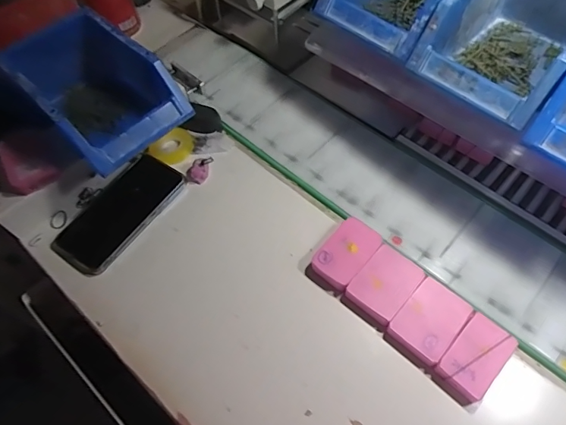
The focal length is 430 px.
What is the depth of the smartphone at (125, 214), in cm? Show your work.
Opposite edges: (167, 165), (68, 263)
Actual size across the line of sight ≈ 15.8 cm
Apparent size = sqrt((167 - 68)^2 + (263 - 165)^2) = 139 px
Depth = focal length * actual size / apparent size = 430 * 15.8 / 139 = 48.9 cm
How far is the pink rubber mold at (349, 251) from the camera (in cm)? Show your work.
Opposite edges: (366, 225), (318, 285)
Actual size across the line of sight ≈ 8.0 cm
Apparent size = sqrt((366 - 318)^2 + (285 - 225)^2) = 77 px
Depth = focal length * actual size / apparent size = 430 * 8.0 / 77 = 44.7 cm
